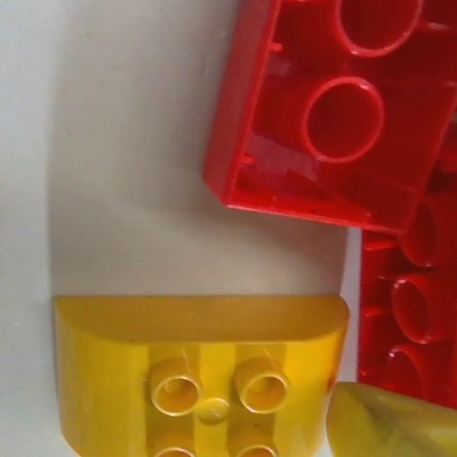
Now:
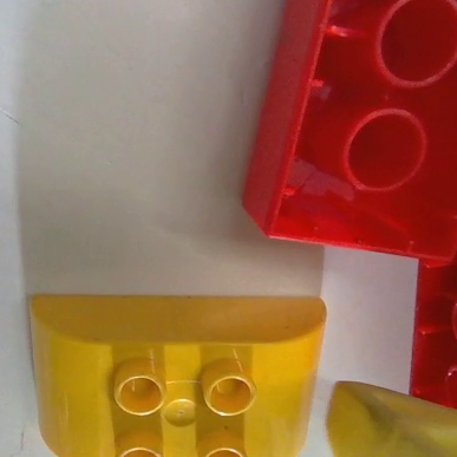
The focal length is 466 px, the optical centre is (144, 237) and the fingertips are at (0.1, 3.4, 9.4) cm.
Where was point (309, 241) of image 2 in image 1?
[268, 211]
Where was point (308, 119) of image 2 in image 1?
[269, 89]
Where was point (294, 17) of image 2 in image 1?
out of view
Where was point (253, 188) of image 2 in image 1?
[212, 159]
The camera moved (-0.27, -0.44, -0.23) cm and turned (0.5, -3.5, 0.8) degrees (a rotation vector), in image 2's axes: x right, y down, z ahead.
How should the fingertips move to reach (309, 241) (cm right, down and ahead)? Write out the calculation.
In image 1: (268, 211)
Lens distortion: small
Corrected for the turn = (268, 211) rotated by (-0.5, 3.5, -0.8) degrees = (299, 213)
Parallax in y = 213 − 241 = -28 px
Pixels from centre = 213 − 237 = -24 px
Depth = (focal length × move down − pixels from centre × move ahead) ÷ parallax = (466 × (-0.44) − (-24) × (-0.23)) ÷ (-28) = (-205.04 − 5.52) ÷ (-28) = -210.56 ÷ (-28) = 7.5 cm
Right of the camera = (x − centre x) × depth ÷ focal length = (309 − 144) × 7.5 ÷ 466 = 2.7 cm
Down from the camera = (y − centre y) × depth ÷ focal length = (241 − 237) × 7.5 ÷ 466 = 0.1 cm
Offset = (right, down, depth) − fingertips = (2.7, 0.1, 7.5) − (0.1, 3.4, 9.4) = (2.6, -3.3, -1.9) cm
Between the fingers? no
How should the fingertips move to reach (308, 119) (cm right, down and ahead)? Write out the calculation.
In image 1: (269, 89)
Lens distortion: small
Corrected for the turn = (269, 89) rotated by (-0.5, 3.5, -0.8) degrees = (298, 89)
Parallax in y = 89 − 119 = -30 px
Pixels from centre = 89 − 237 = -148 px
Depth = (focal length × move down − pixels from centre × move ahead) ÷ parallax = (466 × (-0.44) − (-148) × (-0.23)) ÷ (-30) = (-205.04 − 34.04) ÷ (-30) = -239.08 ÷ (-30) = 8.0 cm
Right of the camera = (x − centre x) × depth ÷ focal length = (308 − 144) × 8.0 ÷ 466 = 2.8 cm
Down from the camera = (y − centre y) × depth ÷ focal length = (119 − 237) × 8.0 ÷ 466 = -2.0 cm
Offset = (right, down, depth) − fingertips = (2.8, -2.0, 8.0) − (0.1, 3.4, 9.4) = (2.7, -5.4, -1.4) cm
Between the fingers? no
